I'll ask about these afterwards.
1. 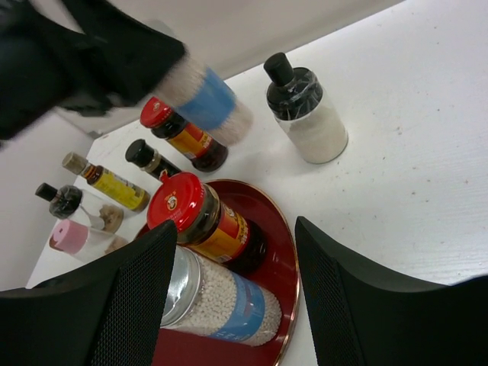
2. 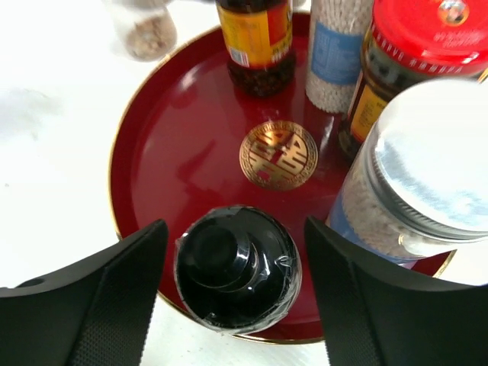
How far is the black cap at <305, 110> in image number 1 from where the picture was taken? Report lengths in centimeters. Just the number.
31.0
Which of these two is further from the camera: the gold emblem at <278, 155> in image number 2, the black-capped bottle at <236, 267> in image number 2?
gold emblem
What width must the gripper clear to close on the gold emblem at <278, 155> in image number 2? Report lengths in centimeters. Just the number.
7.1
